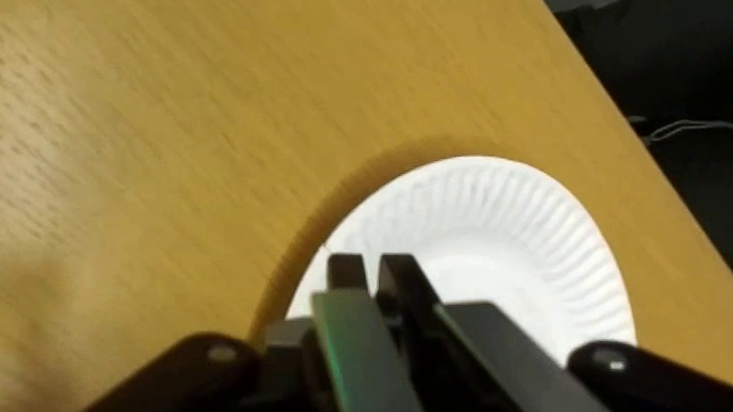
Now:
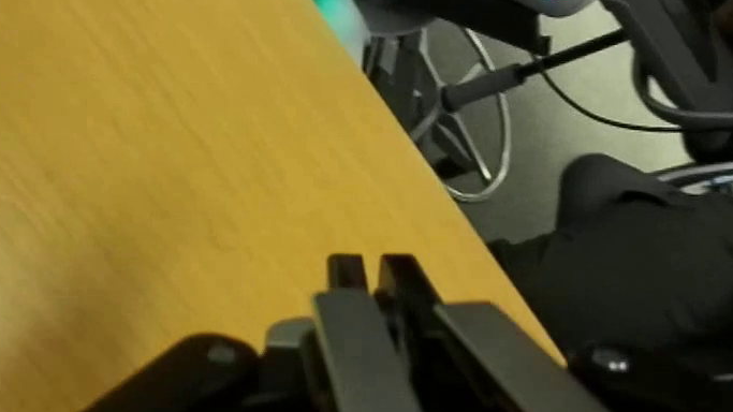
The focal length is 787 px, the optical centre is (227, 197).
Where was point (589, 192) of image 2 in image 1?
out of view
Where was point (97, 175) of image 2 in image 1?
out of view
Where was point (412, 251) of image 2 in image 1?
out of view
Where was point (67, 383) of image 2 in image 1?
[151, 62]
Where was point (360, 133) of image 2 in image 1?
out of view
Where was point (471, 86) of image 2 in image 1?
out of view
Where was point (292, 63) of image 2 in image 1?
out of view
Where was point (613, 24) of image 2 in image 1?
out of view
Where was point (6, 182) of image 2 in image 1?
out of view
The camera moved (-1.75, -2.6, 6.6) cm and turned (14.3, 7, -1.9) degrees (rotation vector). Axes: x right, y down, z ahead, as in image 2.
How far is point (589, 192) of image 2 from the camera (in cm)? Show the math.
Match in image 1: out of view, so can't triangulate
Estimated depth ≈ 105.8 cm
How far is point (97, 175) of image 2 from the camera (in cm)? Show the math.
Match in image 1: out of view, so can't triangulate
Estimated depth ≈ 21.2 cm
